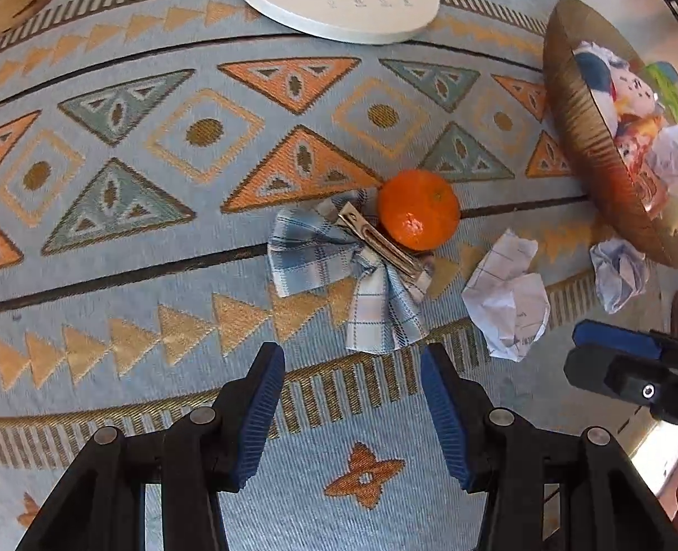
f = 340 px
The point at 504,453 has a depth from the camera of 6.4 cm.
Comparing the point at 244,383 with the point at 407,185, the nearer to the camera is the point at 244,383.
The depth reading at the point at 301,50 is 17.1 cm.
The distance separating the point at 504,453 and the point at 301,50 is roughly 21.4 cm.
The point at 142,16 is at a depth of 14.4 cm.
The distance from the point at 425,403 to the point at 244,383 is 11.1 cm.
